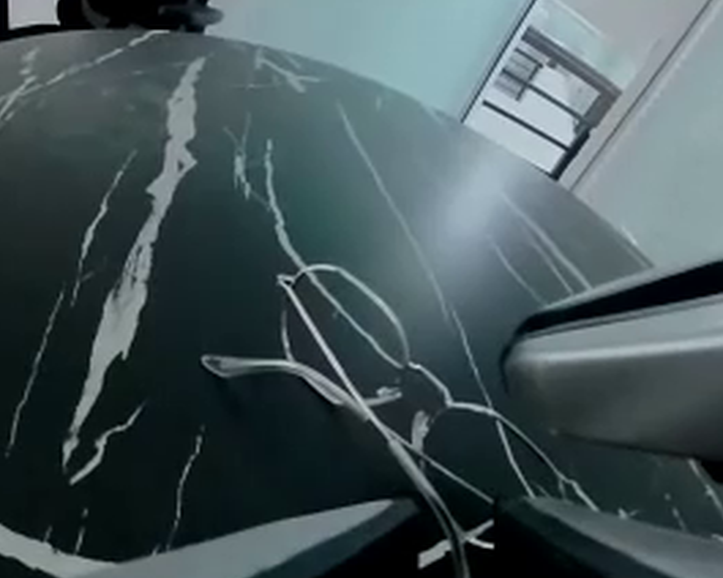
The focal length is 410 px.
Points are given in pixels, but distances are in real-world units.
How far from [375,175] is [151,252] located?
19.1cm

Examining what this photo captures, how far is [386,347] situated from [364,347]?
1.1cm

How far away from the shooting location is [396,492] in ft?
0.455

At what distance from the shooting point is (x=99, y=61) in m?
0.302

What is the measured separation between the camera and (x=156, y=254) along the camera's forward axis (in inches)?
7.17

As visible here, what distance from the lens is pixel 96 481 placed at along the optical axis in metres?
0.109

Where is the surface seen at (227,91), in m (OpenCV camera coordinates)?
(-0.120, -0.169, 0.343)

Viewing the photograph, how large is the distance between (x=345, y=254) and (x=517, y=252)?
0.164 meters

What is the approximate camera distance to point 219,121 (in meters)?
0.295

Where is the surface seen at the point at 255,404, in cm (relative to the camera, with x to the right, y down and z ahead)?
(-3.9, 4.1, 14.8)

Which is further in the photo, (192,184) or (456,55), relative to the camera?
(456,55)

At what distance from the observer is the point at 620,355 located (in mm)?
79

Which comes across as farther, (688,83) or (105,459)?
(688,83)

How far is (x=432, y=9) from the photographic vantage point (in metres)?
1.371

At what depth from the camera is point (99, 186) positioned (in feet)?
0.656

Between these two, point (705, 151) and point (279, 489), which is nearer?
point (279, 489)

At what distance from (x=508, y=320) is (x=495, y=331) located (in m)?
0.021

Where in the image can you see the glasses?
(432,500)
